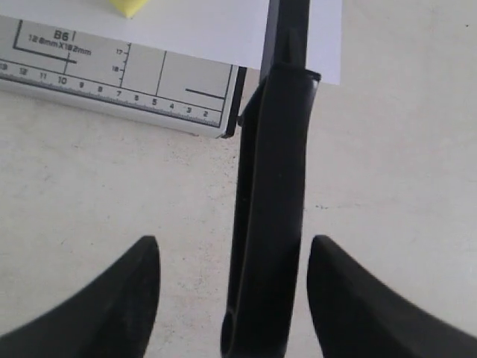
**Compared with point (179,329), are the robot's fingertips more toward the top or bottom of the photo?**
top

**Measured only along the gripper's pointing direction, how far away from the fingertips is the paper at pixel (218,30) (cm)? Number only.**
13.6

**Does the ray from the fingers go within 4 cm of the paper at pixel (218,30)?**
no

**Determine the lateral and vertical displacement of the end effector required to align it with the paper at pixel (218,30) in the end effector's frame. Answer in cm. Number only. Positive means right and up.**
-1.0, 6.9

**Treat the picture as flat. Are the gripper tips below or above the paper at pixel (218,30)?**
below

